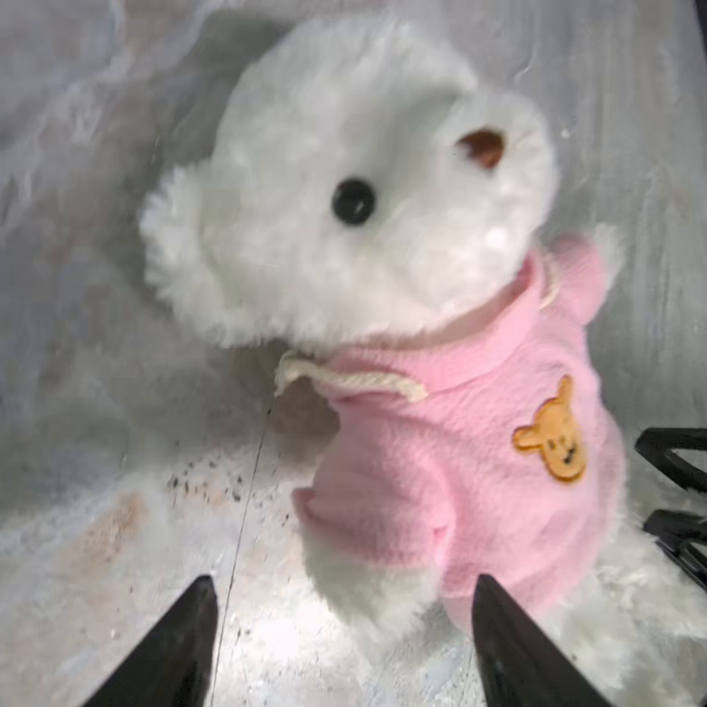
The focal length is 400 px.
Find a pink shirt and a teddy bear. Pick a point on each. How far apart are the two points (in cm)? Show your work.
Pink shirt: at (468, 482), depth: about 13.3 cm
Teddy bear: at (347, 231), depth: about 12.3 cm
Difference across the image: about 8.6 cm
Depth difference = 13.3 - 12.3 = 1.0 cm
Total distance = sqrt(difference across the image^2 + depth difference^2) = sqrt(8.6^2 + 1.0^2) = 8.7 cm
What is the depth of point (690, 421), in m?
0.36
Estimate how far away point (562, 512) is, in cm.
14.6
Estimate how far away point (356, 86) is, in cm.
13.1
